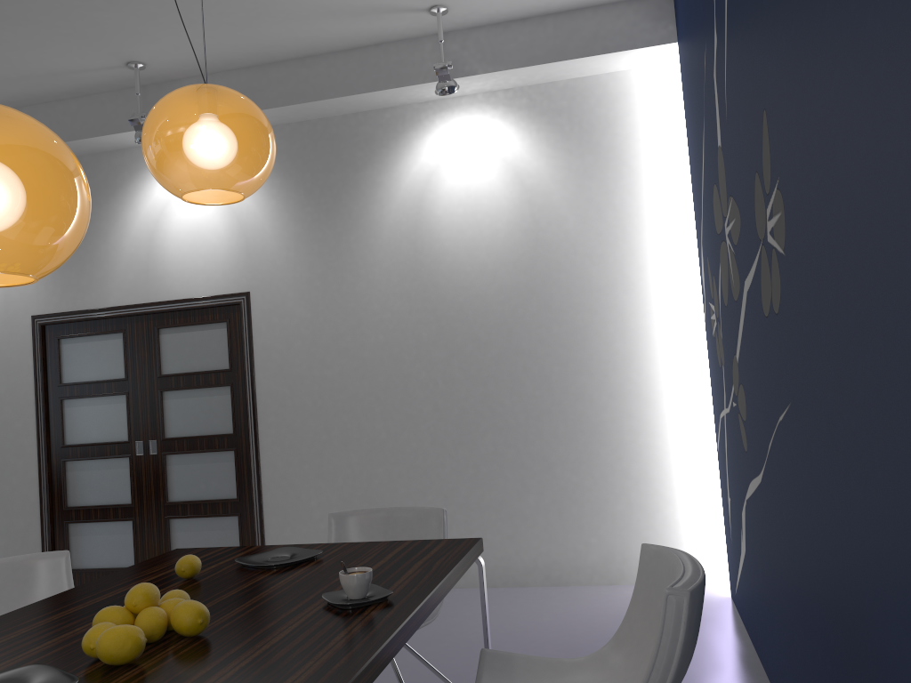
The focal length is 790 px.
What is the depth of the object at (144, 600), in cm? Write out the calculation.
Opposite edges: (124, 598), (160, 598)
Physical size ≈ 8.0 cm
Apparent size = 160 − 124 = 36 px
Distance = focal length × physical size ÷ apparent size = 790 × 8.0 ÷ 36 = 175.6 cm
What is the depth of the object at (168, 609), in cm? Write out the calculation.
Opposite edges: (184, 598), (169, 627)
Physical size ≈ 7.5 cm
Apparent size = √((184 − 169)² + (627 − 598)²) = 33 px
Distance = focal length × physical size ÷ apparent size = 790 × 7.5 ÷ 33 = 179.5 cm
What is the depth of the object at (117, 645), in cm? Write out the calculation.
Opposite edges: (95, 644), (146, 644)
Physical size ≈ 10.1 cm
Apparent size = 146 − 95 = 51 px
Distance = focal length × physical size ÷ apparent size = 790 × 10.1 ÷ 51 = 156.5 cm
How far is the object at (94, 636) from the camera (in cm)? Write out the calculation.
Opposite edges: (107, 621), (86, 655)
Physical size ≈ 8.1 cm
Apparent size = √((107 − 86)² + (655 − 621)²) = 40 px
Distance = focal length × physical size ÷ apparent size = 790 × 8.1 ÷ 40 = 160.0 cm
